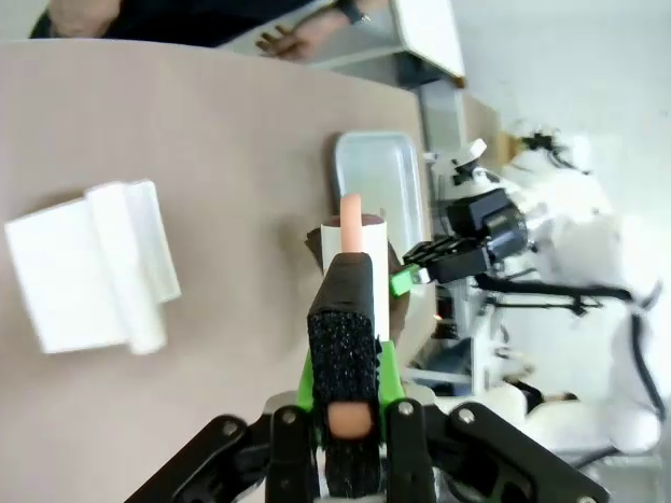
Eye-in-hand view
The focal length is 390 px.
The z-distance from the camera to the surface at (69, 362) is 25.2 cm.
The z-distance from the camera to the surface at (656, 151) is 253.4 cm.
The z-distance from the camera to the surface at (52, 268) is 22.1 cm.
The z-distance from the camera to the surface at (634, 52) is 239.8 cm.
